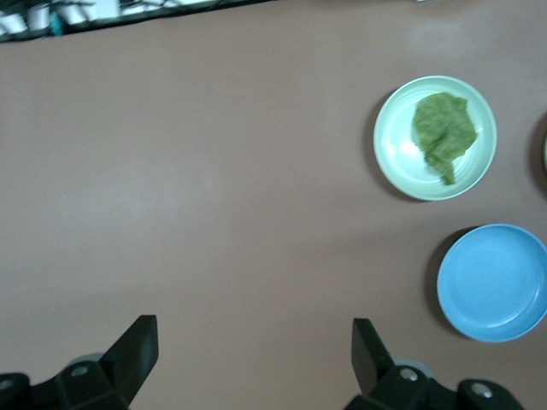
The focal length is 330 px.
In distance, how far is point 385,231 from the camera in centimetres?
56.3

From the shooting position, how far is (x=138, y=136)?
547 millimetres

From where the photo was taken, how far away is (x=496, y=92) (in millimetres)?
558

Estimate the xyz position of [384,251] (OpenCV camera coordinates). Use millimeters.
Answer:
(184, 73, 564)

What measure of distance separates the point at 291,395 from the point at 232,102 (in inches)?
20.11

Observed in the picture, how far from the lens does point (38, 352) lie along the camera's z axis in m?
0.557

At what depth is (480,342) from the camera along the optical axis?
572 millimetres

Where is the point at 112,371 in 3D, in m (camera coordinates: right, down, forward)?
(-0.056, 0.056, 0.113)

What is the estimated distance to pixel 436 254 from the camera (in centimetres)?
56.6

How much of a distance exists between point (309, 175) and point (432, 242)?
23.9 centimetres

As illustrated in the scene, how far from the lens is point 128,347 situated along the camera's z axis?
0.122 metres

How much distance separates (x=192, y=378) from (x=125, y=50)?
1.847 ft

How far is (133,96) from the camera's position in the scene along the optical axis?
54.4 centimetres

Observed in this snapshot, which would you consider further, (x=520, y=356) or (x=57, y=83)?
(x=520, y=356)

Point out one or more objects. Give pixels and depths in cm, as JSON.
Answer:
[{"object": "blue plate", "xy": [501, 282], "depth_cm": 55.9}]

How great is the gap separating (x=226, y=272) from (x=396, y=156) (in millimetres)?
344
